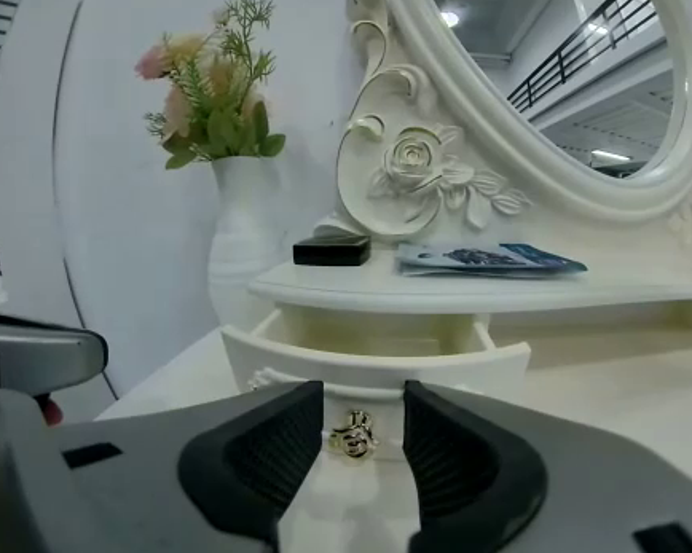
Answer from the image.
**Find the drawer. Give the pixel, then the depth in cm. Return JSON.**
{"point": [375, 362], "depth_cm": 10.7}

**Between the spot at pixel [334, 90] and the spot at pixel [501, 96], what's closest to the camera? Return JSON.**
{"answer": "spot at pixel [501, 96]"}

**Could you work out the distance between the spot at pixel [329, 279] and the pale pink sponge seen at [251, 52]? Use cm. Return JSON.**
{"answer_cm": null}

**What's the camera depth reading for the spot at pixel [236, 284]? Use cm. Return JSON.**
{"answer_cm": 25.1}

